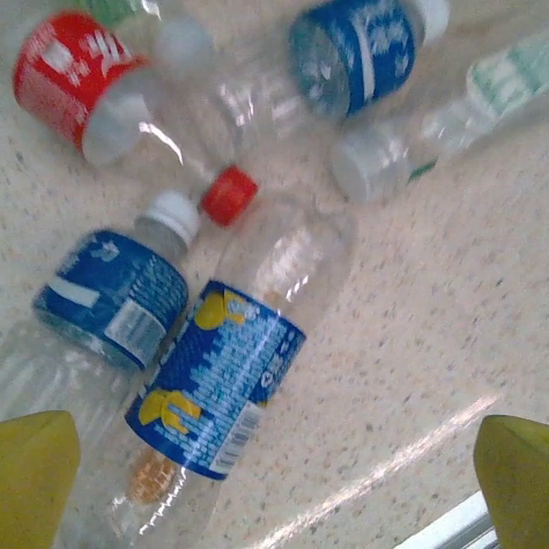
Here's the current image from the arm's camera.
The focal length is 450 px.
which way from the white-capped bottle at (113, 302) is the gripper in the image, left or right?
right
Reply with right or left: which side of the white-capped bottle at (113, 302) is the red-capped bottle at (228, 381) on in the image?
right
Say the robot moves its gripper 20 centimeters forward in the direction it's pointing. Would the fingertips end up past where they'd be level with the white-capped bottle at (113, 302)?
yes
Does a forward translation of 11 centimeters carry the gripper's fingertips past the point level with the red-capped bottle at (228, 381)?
yes
